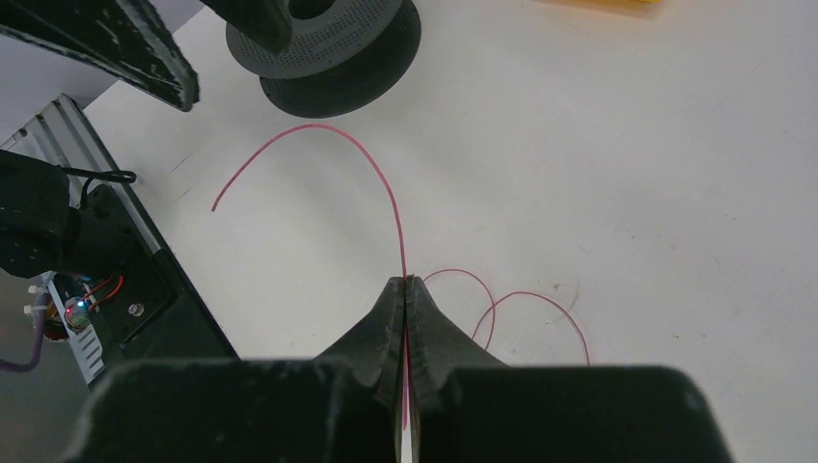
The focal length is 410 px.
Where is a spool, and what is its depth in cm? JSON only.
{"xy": [339, 82], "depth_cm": 45.3}
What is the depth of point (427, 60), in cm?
44.0
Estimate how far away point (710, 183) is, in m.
0.32
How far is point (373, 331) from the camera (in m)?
0.09
